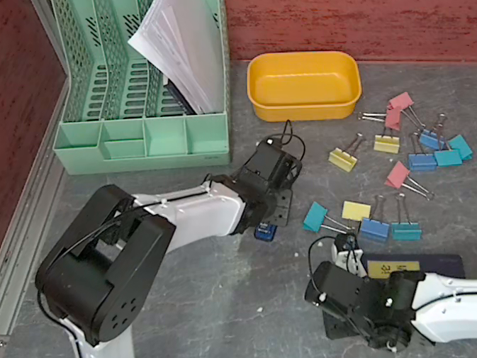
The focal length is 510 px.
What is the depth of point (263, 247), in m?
0.94
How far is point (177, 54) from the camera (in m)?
0.95
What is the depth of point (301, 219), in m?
0.95
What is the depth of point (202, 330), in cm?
84.9
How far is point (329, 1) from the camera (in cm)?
112.5
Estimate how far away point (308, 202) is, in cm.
99.0
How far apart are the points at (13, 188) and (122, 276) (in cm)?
68.3
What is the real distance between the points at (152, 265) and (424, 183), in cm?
65.7
